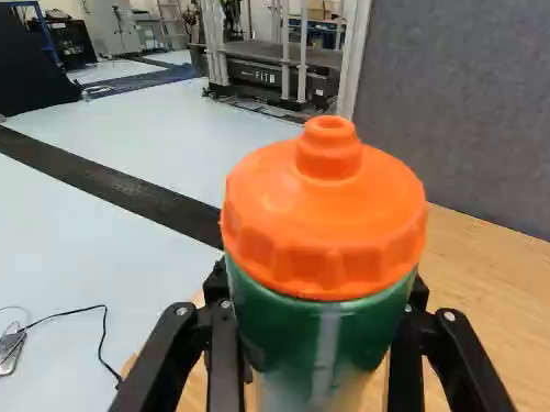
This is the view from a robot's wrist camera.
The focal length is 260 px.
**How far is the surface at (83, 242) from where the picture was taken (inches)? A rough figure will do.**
approx. 62in

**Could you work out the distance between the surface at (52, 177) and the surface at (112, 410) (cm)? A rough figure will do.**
approx. 253cm

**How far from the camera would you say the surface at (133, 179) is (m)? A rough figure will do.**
approx. 2.04m

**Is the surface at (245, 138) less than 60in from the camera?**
no

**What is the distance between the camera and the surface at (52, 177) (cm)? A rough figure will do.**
approx. 210cm

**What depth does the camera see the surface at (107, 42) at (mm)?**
approx. 4982mm

